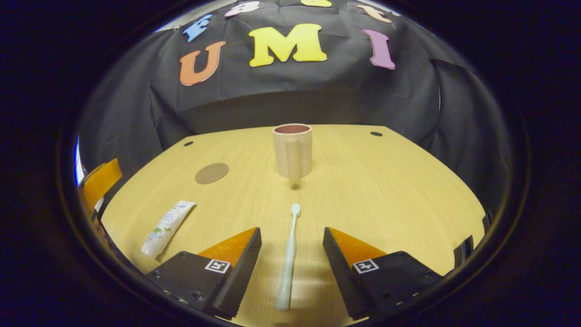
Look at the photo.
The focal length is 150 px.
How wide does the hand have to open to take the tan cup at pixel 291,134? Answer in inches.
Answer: Around 2.6 inches, I'd say.
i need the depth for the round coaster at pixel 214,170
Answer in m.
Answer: It's about 0.311 meters away.
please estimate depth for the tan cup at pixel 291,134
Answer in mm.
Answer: The tan cup at pixel 291,134 sits about 219 millimeters away.
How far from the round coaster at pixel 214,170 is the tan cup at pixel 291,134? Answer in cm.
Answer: It comes to 21.5 centimeters.
